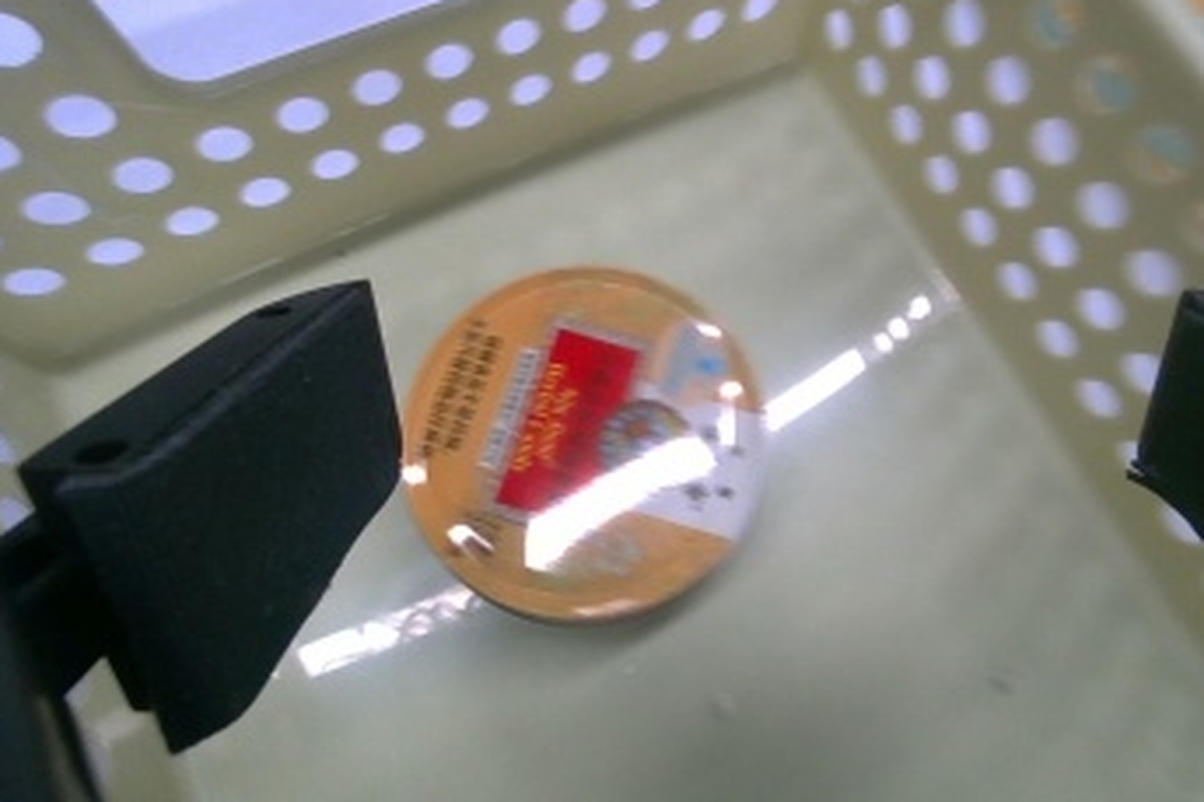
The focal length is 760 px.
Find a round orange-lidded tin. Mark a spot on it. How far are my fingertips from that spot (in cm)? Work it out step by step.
Where the fingertips would meet: pixel (751, 349), depth ≈ 10.8 cm
Round orange-lidded tin: pixel (586, 422), depth ≈ 14.4 cm
Ahead = object depth − fingertip depth = 14.4 − 10.8 = 3.6 cm
Right of the fingertips ≈ -3.0 cm
Down from the fingertips ≈ 1.2 cm
Total distance = √(ahead² + right² + down²) = √(3.6² + (-3.0)² + 1.2²) = 4.8 cm
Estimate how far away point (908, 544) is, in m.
0.167
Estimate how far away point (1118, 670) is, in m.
0.162
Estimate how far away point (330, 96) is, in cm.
15.0
